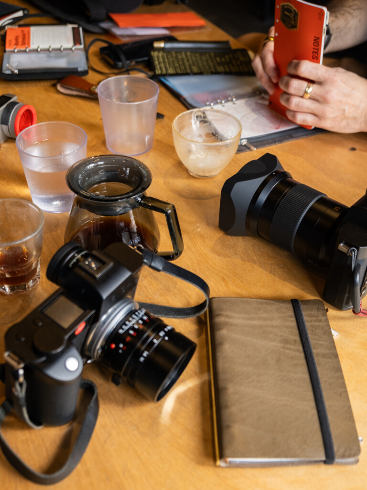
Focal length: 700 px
To fit around the frosted plastic cup at 50,161, the fingers should spread 8 centimeters.
Measured across, the glass coffee carafe at 117,206 comes to 14 centimeters.
The maximum extent of the frosted plastic cup at 50,161 is roughly 11 centimeters.
